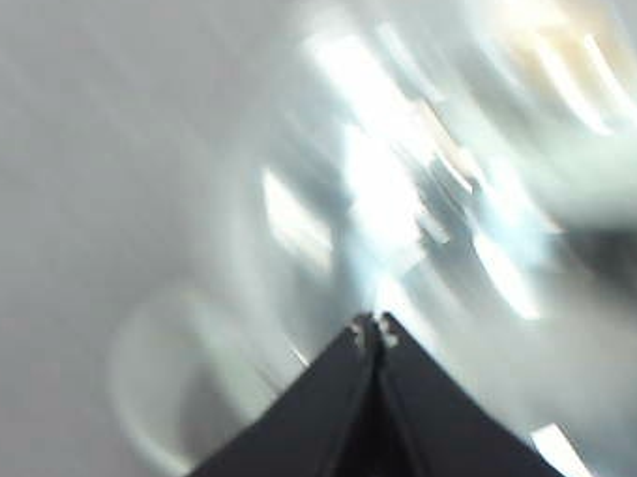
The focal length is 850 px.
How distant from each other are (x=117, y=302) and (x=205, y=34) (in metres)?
0.225

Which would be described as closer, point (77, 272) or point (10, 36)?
point (77, 272)

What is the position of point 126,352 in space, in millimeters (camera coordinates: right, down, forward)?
(-90, 53, 414)

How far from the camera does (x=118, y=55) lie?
22.67 inches

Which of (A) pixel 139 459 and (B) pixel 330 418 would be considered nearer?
(B) pixel 330 418

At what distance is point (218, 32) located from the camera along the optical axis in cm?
57.8

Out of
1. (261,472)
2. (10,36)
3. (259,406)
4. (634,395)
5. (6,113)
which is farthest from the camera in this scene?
(10,36)

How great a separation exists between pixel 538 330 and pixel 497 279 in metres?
0.030

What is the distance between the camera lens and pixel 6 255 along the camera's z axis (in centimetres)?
46.6

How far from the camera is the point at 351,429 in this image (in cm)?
9.7

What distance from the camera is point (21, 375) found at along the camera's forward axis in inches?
16.29

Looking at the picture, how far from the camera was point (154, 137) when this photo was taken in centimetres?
51.5

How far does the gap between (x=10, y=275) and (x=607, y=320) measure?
0.980 feet

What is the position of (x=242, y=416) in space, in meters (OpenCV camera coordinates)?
(-0.033, 0.078, 0.386)

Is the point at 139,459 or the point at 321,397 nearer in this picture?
the point at 321,397

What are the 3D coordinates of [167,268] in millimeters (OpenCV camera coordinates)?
(-77, 15, 445)

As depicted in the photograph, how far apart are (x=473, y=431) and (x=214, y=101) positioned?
1.504 feet

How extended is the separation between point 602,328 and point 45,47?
0.419 metres

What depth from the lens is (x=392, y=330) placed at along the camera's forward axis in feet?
0.411

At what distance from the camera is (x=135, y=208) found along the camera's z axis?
477mm

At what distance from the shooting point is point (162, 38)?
58.3cm

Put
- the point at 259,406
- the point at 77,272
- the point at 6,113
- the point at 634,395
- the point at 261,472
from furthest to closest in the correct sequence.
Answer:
1. the point at 6,113
2. the point at 77,272
3. the point at 259,406
4. the point at 634,395
5. the point at 261,472

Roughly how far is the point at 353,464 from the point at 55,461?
313 millimetres
